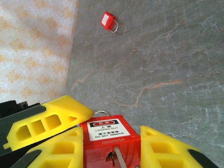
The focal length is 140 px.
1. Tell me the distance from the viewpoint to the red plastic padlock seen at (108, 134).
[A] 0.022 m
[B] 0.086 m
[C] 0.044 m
[B] 0.086 m
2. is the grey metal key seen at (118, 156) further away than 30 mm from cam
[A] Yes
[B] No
[A] Yes
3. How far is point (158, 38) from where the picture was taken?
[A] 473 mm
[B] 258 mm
[B] 258 mm
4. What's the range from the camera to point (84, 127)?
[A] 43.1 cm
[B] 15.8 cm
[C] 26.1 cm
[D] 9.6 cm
[D] 9.6 cm
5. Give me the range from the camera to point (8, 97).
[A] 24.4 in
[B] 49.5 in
[A] 24.4 in
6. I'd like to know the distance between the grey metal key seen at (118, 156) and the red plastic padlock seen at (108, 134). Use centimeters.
1.6 cm
